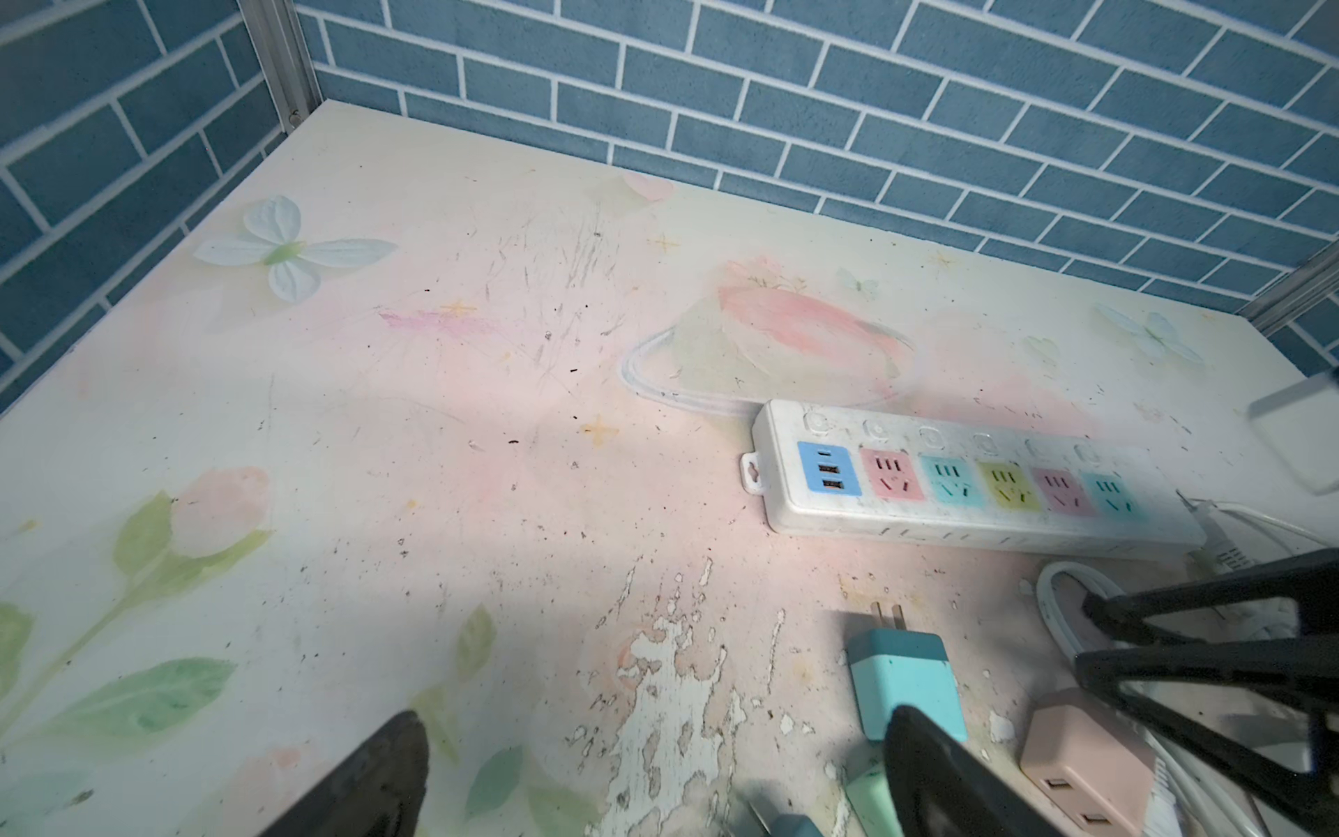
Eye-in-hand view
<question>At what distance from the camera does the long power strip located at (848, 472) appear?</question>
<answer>Roughly 279 millimetres</answer>
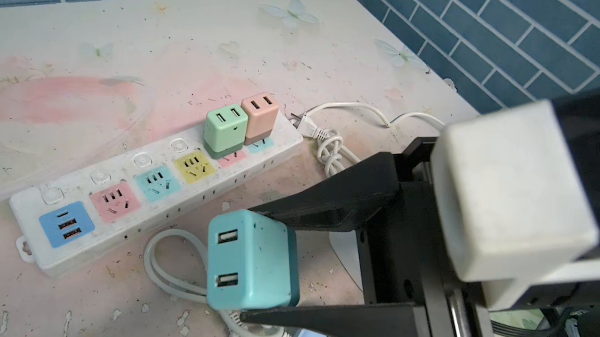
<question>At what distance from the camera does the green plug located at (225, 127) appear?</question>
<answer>Roughly 308 millimetres</answer>
